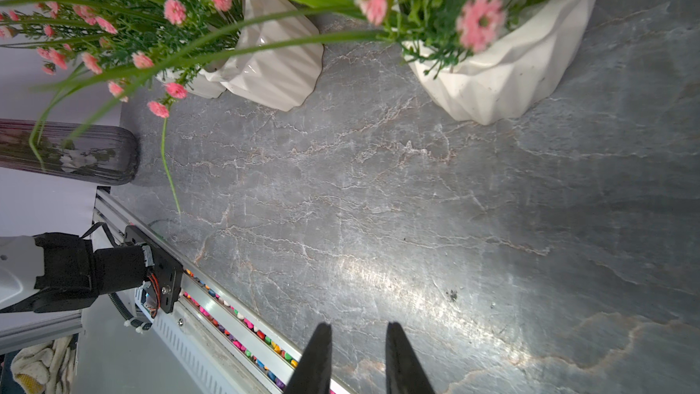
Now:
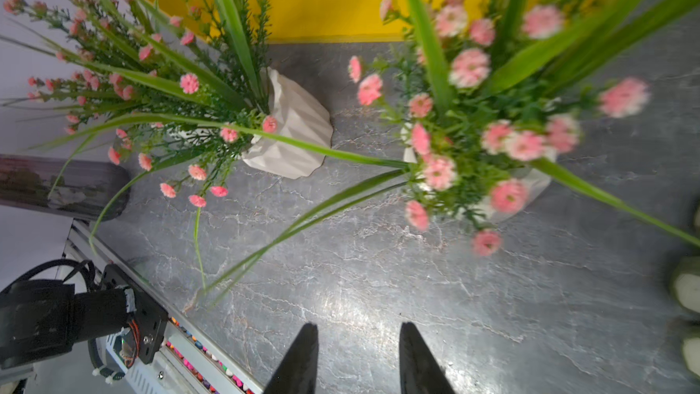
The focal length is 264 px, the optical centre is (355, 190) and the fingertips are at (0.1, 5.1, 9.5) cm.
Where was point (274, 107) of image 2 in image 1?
[245, 10]
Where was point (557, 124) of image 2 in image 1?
out of view
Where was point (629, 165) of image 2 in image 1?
out of view
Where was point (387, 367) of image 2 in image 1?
[392, 296]
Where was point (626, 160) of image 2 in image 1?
out of view
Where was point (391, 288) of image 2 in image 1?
[393, 213]
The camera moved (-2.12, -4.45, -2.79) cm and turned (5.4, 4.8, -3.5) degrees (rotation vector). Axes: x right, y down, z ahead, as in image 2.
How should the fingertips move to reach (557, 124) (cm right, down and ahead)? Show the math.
In image 1: out of view, so can't triangulate
Depth by eye ≈ 7.8 cm
Right of the camera ≈ 6.0 cm
Down from the camera ≈ -1.8 cm
From the fingertips = (right, down, depth) − fingertips = (6.0, -1.8, 7.8) − (0.1, 5.1, 9.5) = (5.9, -6.9, -1.7) cm
Would the fingertips close on that exact spot? no
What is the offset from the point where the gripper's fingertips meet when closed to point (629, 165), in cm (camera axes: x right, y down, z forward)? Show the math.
In image 1: out of view, so can't triangulate
Depth by eye ≈ 17.9 cm
Right of the camera ≈ 18.6 cm
Down from the camera ≈ -1.5 cm
From the fingertips = (right, down, depth) − fingertips = (18.6, -1.5, 17.9) − (0.1, 5.1, 9.5) = (18.5, -6.6, 8.4) cm
Would the fingertips close on that exact spot? no
